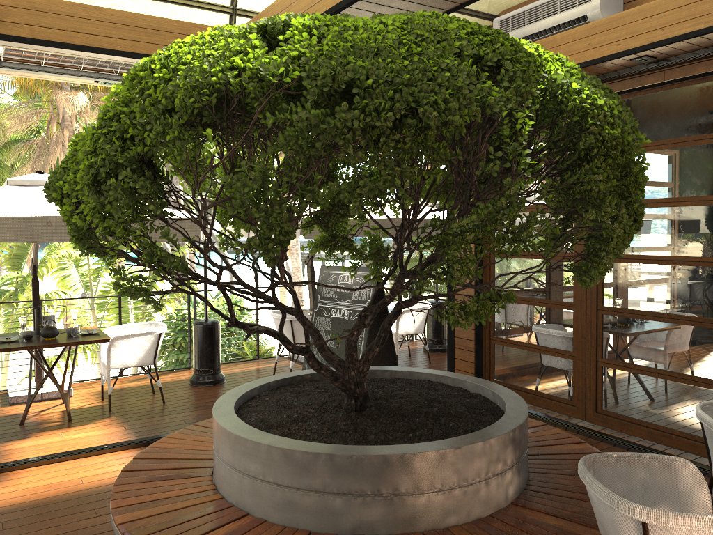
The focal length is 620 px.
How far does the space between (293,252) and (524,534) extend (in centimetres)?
2400

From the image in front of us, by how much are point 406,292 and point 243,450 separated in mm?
1189

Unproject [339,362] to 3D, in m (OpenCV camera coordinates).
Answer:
(-0.09, 0.53, 3.09)

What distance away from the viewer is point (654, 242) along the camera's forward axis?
490cm

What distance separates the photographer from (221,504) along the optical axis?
9.02ft

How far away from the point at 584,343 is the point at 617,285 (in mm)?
619

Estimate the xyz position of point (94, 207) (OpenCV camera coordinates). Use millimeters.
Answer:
(-934, -173, 2199)

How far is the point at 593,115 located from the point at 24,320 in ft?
17.4

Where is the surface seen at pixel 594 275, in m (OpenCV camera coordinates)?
(0.96, 0.08, 2.48)

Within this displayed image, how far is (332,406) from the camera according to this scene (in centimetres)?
315

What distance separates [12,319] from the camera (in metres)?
10.4

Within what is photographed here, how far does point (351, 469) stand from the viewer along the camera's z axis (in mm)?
2458

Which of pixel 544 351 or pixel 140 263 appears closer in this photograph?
pixel 140 263

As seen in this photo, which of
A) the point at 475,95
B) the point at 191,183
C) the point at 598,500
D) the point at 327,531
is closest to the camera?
the point at 475,95

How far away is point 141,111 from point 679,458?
2.59m

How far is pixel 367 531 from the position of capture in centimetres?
246

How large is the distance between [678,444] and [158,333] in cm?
472

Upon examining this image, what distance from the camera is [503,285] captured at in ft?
10.5

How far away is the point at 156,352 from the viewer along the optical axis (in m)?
6.21

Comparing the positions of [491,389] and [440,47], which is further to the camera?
[491,389]

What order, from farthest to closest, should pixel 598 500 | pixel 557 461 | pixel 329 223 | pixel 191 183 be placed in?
1. pixel 329 223
2. pixel 191 183
3. pixel 557 461
4. pixel 598 500

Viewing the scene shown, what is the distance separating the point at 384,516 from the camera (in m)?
2.46

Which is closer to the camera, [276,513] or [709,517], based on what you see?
[709,517]
